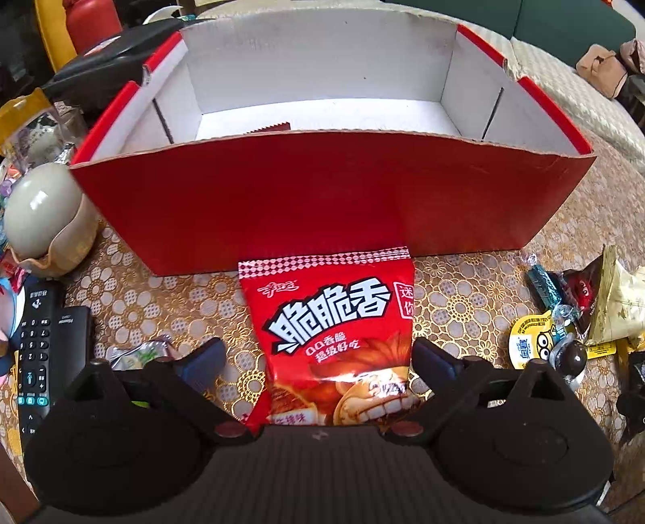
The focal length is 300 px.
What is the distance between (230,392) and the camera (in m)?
0.154

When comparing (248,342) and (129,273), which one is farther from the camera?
(129,273)

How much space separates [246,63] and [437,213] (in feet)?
0.780

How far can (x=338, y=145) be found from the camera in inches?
4.04

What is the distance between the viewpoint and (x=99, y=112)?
291mm

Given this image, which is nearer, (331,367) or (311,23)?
(331,367)

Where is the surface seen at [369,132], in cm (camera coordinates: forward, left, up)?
(9.7, -1.7, 4.7)

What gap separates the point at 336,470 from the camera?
0.048 meters

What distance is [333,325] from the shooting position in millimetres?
143

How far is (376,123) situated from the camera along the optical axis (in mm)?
268

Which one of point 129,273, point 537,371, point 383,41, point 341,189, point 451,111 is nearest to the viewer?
point 537,371

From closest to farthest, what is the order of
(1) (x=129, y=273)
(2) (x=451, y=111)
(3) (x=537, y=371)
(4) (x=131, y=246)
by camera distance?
(3) (x=537, y=371), (4) (x=131, y=246), (1) (x=129, y=273), (2) (x=451, y=111)

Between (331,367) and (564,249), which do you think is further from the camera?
(564,249)

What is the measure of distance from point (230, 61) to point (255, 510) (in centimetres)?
32.3

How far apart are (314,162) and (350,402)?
10.0 centimetres

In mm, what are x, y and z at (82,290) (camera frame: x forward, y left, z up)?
(184, 187, -17)

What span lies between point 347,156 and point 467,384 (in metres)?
0.089

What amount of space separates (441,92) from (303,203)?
0.875 feet

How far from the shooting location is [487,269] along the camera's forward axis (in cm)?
19.2

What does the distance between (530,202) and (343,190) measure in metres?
0.112

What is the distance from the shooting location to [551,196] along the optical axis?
13.5 cm

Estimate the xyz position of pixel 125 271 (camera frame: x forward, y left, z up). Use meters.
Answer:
(0.193, 0.145, -0.002)

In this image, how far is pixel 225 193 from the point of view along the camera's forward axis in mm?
123
